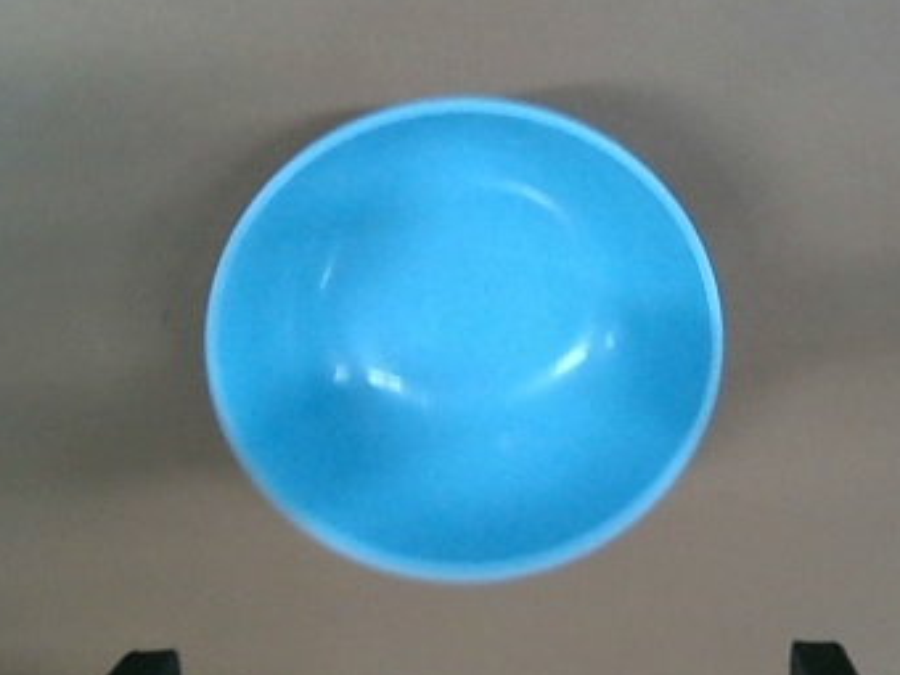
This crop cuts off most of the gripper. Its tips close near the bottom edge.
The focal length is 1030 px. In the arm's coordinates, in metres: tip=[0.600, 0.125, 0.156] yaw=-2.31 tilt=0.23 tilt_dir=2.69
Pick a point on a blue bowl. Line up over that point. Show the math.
Blue bowl: at (469, 326)
Where the gripper would land: (485, 320)
Error right in the picture ≈ -0.004 m
Error up in the picture ≈ -0.003 m
Picture right, in the arm's axes = (cos(yaw), sin(yaw)) = (cos(-2.31), sin(-2.31)) = (-0.674, -0.739)
Picture up, in the arm's axes = (-sin(yaw), cos(yaw)) = (0.739, -0.674)
Move = error right × picture right + error up × picture up = -0.004 × (-0.674, -0.739) + (-0.003) × (0.739, -0.674) = (0.000, 0.005) m
New position = tip + move = (0.600, 0.125) + (0.000, 0.005) = (0.600, 0.130) m
Length of the move = √(0.000² + 0.005²) = 0.005 m
Already lined up (within 0.02 m)? 0.005 < 0.02, so yes
